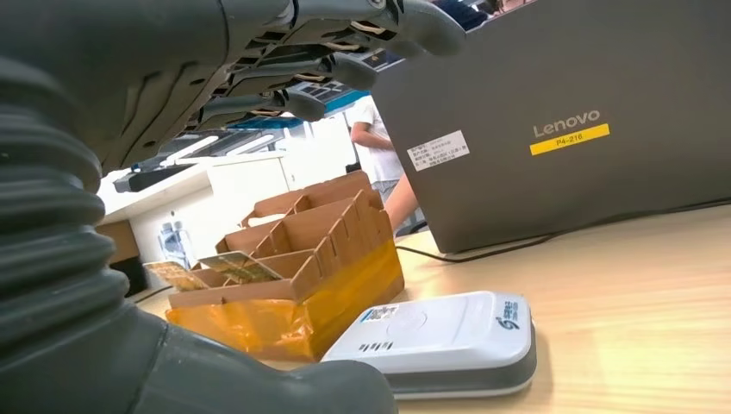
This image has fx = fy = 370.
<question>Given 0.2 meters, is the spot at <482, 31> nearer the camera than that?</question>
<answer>No.</answer>
